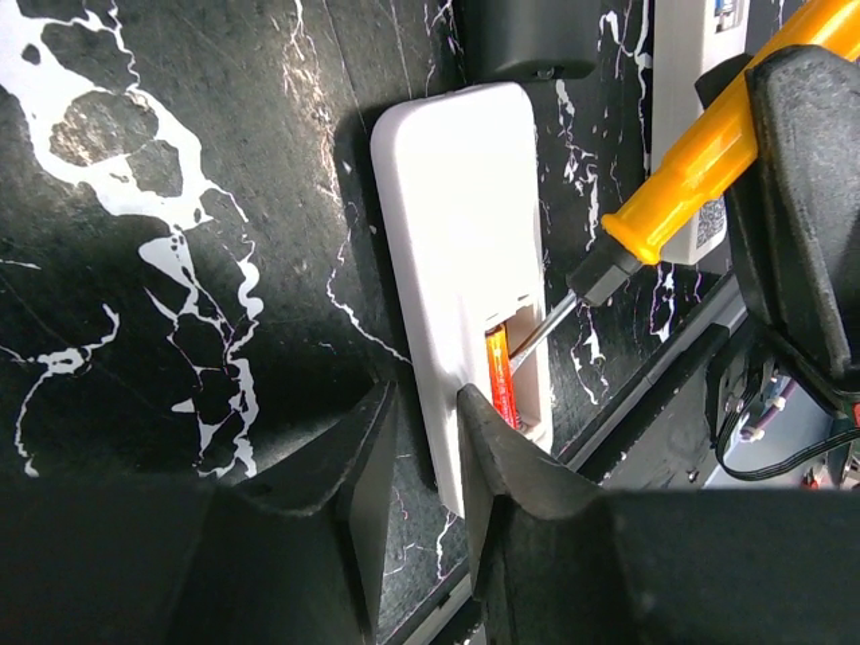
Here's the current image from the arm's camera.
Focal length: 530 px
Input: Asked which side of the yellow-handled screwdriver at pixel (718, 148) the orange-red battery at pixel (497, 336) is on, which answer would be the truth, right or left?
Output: left
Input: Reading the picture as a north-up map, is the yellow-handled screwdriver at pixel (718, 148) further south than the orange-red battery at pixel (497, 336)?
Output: no
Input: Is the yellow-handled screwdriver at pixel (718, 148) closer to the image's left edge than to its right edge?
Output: no
